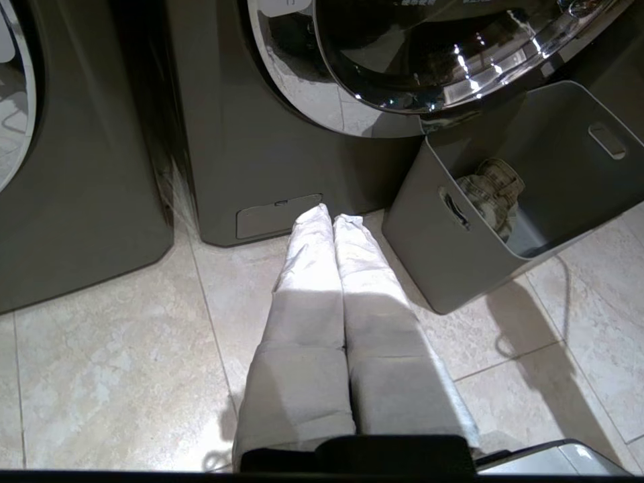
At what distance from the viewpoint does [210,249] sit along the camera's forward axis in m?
0.873

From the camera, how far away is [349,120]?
62.9 cm

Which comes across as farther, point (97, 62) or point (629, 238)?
point (629, 238)

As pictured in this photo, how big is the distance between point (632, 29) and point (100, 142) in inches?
33.34

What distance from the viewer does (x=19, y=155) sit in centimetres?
43.3

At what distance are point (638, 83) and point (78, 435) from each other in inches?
47.28

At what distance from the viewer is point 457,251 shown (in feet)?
2.394

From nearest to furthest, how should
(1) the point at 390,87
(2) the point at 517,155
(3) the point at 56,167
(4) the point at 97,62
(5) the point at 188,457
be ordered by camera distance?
(4) the point at 97,62 → (3) the point at 56,167 → (1) the point at 390,87 → (5) the point at 188,457 → (2) the point at 517,155

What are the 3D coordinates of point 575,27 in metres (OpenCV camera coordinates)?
(0.345, -0.293, 0.621)

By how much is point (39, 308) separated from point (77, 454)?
10.65 inches

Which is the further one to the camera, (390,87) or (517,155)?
(517,155)

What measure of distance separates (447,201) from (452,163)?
194 mm

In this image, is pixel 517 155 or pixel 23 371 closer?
pixel 23 371

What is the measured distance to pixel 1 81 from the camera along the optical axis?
0.359 metres

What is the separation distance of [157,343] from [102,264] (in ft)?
0.563

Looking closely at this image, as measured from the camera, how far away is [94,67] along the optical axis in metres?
0.431

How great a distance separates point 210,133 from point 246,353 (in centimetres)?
40.9

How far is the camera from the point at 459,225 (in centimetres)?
69.3

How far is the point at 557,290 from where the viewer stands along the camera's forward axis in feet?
3.166

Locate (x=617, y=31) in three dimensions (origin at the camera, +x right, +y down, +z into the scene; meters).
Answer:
(0.488, -0.349, 0.760)

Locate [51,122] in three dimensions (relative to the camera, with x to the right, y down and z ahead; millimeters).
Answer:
(-292, -129, 451)

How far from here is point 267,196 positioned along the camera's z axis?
74.9 centimetres

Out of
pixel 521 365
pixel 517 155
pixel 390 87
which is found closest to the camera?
pixel 390 87
